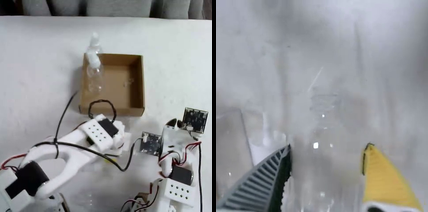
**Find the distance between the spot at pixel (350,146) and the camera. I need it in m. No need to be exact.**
0.14

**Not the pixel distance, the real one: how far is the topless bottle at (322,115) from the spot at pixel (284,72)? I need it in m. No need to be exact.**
0.04

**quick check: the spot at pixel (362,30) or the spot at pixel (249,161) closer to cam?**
spot at pixel (362,30)

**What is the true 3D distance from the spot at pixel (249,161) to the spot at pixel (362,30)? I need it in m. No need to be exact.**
0.12

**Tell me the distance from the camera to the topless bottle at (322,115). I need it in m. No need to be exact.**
0.13

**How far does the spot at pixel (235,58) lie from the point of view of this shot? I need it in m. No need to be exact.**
0.13

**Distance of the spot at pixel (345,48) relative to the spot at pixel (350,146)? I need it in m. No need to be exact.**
0.07

